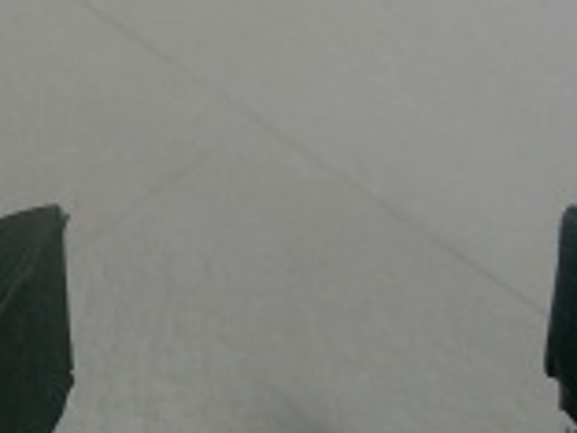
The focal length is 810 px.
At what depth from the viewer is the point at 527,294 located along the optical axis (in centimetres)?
16.4

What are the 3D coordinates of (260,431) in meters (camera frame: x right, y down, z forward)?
(-0.005, 0.037, 0.138)

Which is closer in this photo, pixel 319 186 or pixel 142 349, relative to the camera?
pixel 142 349

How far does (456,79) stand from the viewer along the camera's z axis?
205mm

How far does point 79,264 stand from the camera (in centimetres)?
15.6

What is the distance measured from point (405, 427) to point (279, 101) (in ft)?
0.278

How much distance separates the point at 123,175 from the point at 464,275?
7.4 centimetres

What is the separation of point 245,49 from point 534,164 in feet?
0.247

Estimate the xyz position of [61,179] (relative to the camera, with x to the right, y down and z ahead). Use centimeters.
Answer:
(-4.9, -0.8, 17.0)

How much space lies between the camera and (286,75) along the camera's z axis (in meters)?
0.199

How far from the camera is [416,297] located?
160mm

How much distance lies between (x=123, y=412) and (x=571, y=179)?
0.113 m

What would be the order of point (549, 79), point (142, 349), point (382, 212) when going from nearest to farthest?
point (142, 349), point (382, 212), point (549, 79)

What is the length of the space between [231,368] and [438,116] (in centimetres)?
8.5

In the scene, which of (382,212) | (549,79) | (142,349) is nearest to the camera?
(142,349)

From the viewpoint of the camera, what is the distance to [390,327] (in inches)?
6.10

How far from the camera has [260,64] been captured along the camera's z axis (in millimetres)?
201

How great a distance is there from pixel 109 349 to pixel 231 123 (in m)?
0.064

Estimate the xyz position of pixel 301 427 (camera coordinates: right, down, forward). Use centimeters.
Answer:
(0.2, 3.7, 14.0)

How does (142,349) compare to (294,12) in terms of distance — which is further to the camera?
(294,12)

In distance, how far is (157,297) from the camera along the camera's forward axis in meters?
0.153

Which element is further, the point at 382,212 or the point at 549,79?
the point at 549,79

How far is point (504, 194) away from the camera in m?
0.182
